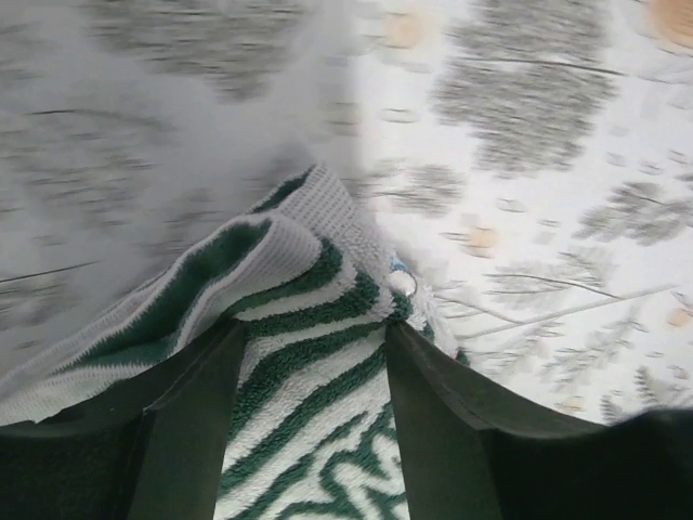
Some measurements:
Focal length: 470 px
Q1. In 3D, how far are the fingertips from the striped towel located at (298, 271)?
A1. 0.026 metres.

